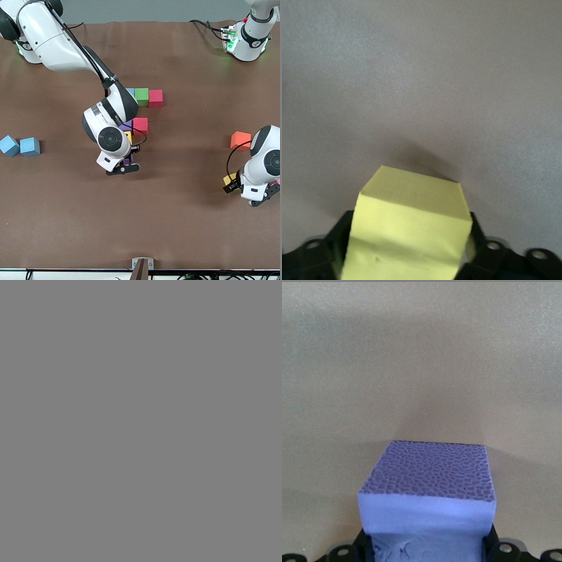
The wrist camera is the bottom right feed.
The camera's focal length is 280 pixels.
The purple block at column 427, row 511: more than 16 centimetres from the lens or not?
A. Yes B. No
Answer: B
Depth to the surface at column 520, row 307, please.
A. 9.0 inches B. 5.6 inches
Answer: B
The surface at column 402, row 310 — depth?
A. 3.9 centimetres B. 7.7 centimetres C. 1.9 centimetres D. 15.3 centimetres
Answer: D
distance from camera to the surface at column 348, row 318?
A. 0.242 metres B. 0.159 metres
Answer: B
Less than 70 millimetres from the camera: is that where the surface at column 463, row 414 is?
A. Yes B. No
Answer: B
